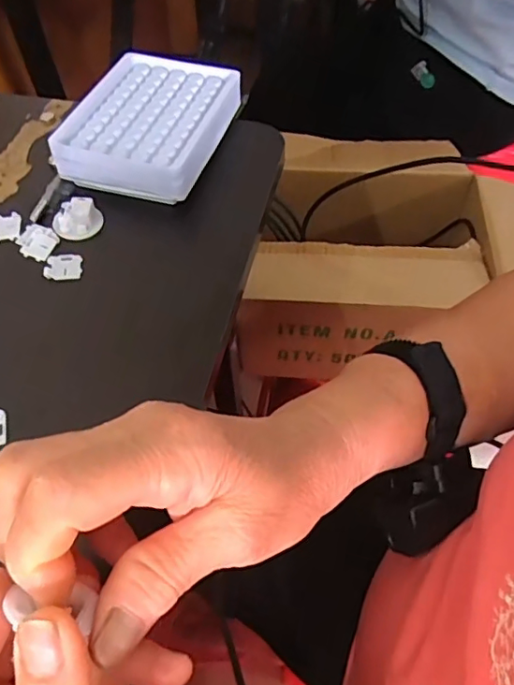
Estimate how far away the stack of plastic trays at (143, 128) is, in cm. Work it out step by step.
Opposite edges: (60, 177), (238, 70)
Real size ~ 15.6 cm
Apparent size = sqrt((238 - 60)**2 + (177 - 70)**2) = 208 px
Focal length ~ 550 px
Depth = focal length * real size / apparent size = 550 * 15.6 / 208 = 41.2 cm
